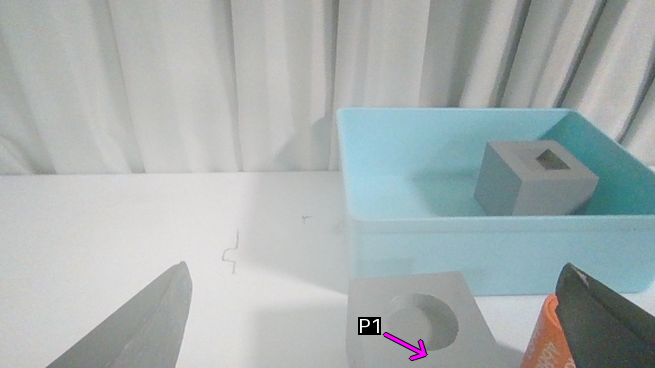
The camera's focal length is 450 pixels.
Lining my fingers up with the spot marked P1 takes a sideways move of 5.6 centimeters right.
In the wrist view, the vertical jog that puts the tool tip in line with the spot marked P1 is 17.4 centimeters down.
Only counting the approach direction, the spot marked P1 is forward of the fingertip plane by 11.4 centimeters.
